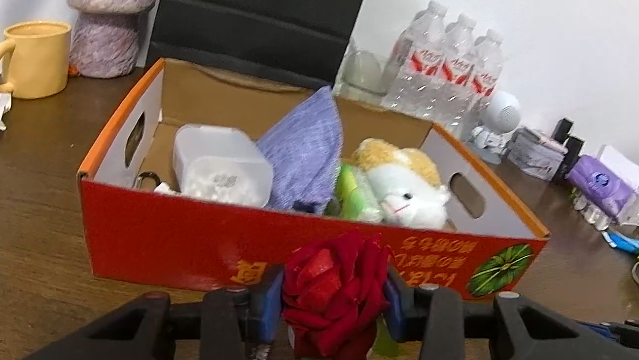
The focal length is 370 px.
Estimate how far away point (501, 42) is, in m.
0.575
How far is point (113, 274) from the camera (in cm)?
18.4
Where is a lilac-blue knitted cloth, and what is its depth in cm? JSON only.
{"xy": [301, 147], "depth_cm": 27.5}
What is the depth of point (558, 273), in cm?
37.1
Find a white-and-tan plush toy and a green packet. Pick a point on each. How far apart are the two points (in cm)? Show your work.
White-and-tan plush toy: pixel (408, 187), depth ≈ 29.6 cm
Green packet: pixel (358, 203), depth ≈ 25.6 cm
Gap in the image plane ≈ 4.4 cm
Depth gap = 29.6 - 25.6 = 4.0 cm
Total distance = √(gap in the image plane² + depth gap²) = √(4.4² + 4.0²) = 5.9 cm
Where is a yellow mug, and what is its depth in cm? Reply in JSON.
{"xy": [35, 49], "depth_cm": 29.2}
